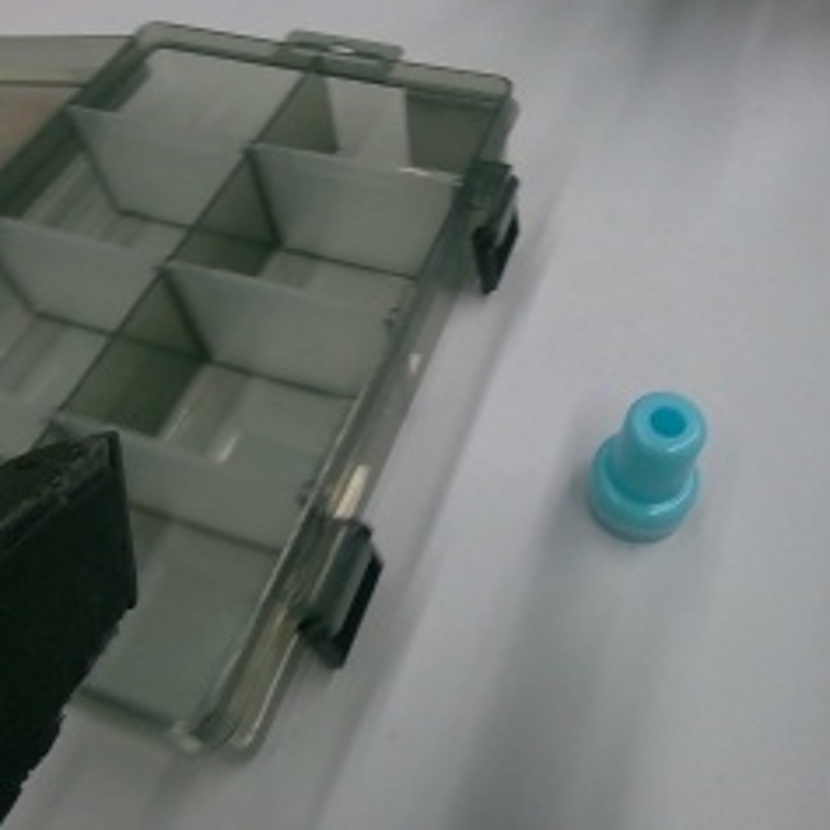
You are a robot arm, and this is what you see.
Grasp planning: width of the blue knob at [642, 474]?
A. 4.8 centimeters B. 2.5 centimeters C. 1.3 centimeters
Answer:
B
